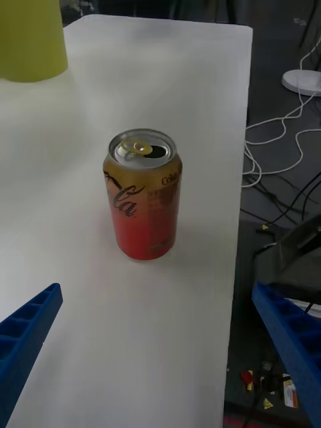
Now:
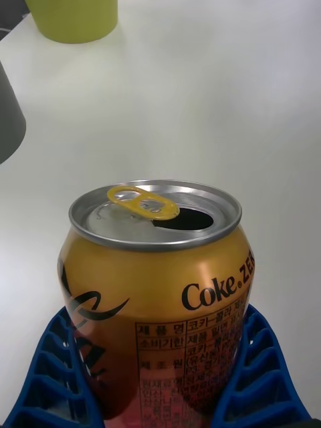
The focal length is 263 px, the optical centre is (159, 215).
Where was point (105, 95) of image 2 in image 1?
[47, 111]
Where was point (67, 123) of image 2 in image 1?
[9, 131]
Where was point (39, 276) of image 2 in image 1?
out of view
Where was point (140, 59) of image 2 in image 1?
[82, 88]
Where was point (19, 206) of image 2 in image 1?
out of view
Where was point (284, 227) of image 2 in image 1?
[195, 191]
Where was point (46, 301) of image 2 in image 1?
out of view
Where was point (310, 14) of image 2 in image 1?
[225, 57]
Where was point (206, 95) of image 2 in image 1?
[134, 108]
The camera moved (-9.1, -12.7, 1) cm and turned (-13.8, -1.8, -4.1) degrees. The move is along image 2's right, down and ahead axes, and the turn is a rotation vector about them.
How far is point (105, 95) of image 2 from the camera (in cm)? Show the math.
In image 1: (47, 111)
Lens distortion: small
Corrected for the turn = (47, 111) rotated by (13.8, 1.8, 4.1) degrees = (53, 21)
Disparity in y = 21 − 95 = -74 px
Pixels from centre = 21 − 215 = -194 px
Depth = (focal length × move down − pixels from centre × move ahead) / disparity = (263 × (-12.7) − (-194) × 1) / (-74) = (-3340.1 − (-194)) / (-74) = -3146.1 / (-74) = 42.5 cm
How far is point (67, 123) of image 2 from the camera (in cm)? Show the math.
In image 1: (9, 131)
Lens distortion: small
Corrected for the turn = (9, 131) rotated by (13.8, 1.8, 4.1) degrees = (12, 44)
Disparity in y = 44 − 123 = -79 px
Pixels from centre = 44 − 215 = -171 px
Depth = (focal length × move down − pixels from centre × move ahead) / disparity = (263 × (-12.7) − (-171) × 1) / (-79) = (-3340.1 − (-171)) / (-79) = -3169.1 / (-79) = 40.1 cm
